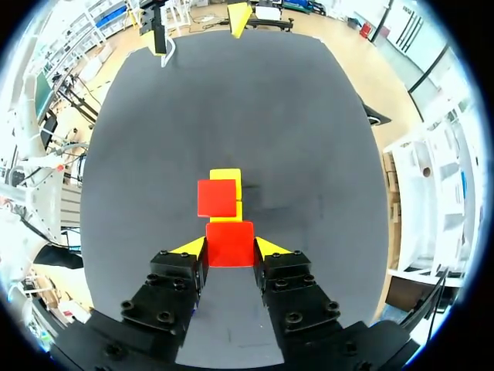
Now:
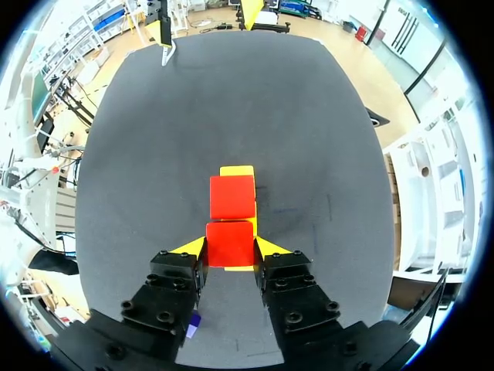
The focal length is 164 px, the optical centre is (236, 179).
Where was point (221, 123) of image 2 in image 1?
[218, 123]
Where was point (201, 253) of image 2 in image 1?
on the gripper
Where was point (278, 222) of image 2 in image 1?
[270, 220]
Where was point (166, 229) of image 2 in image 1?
[164, 225]
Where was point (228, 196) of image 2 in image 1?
[216, 197]
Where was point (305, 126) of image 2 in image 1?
[300, 126]
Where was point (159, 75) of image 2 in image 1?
[159, 75]
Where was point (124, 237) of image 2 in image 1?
[125, 233]
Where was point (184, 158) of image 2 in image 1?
[181, 157]
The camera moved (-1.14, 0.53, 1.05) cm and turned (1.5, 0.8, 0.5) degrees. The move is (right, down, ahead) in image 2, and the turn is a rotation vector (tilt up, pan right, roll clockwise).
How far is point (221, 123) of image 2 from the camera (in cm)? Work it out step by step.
Same point in image 1: (218, 123)
Lens distortion: small
With the camera's turn undone = (218, 123) rotated by (-1.5, -0.8, -0.5) degrees = (215, 128)
Shift in x = 215 - 221 = -6 px, too small to triangulate
Depth by eye ≈ 26.0 cm
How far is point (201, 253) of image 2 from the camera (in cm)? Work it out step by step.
Same point in image 1: it moves with the camera, so can't triangulate
Depth by eye ≈ 9.6 cm
